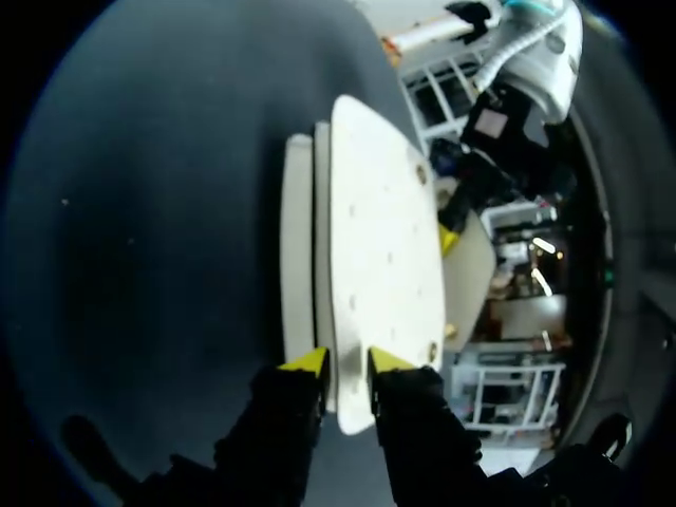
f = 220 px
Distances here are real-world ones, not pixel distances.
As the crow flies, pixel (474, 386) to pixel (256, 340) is 3860 mm.
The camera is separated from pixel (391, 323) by 136 mm.
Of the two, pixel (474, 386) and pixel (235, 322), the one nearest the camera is pixel (235, 322).
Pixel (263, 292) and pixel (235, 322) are 28 mm apart.
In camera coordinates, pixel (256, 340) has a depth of 129 mm.
